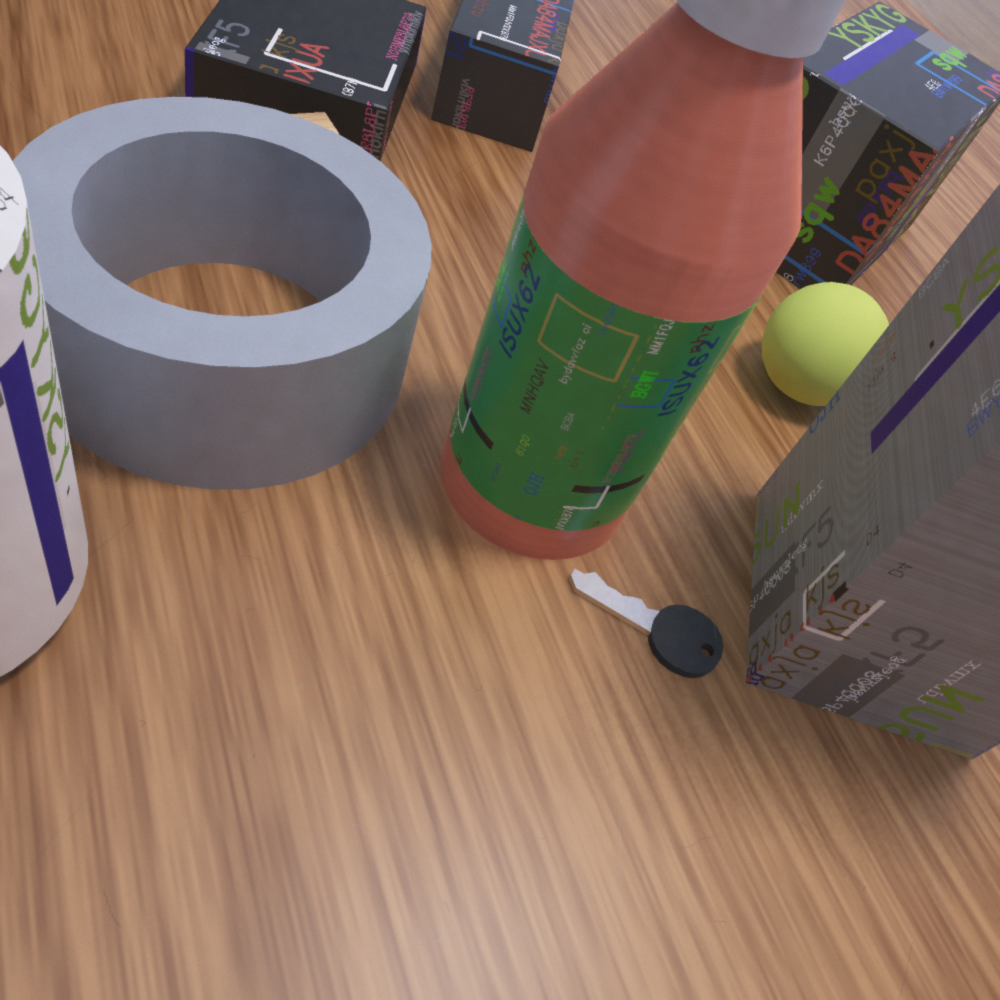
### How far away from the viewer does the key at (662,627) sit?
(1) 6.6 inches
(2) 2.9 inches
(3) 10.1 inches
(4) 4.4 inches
3

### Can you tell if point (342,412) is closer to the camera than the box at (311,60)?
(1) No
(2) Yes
2

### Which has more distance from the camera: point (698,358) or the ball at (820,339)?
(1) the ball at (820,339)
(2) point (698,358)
1

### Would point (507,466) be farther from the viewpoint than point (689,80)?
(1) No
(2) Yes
2

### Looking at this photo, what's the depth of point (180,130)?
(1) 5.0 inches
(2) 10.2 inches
2

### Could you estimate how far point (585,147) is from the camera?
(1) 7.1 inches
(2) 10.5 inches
1

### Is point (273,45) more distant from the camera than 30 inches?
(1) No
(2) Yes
1

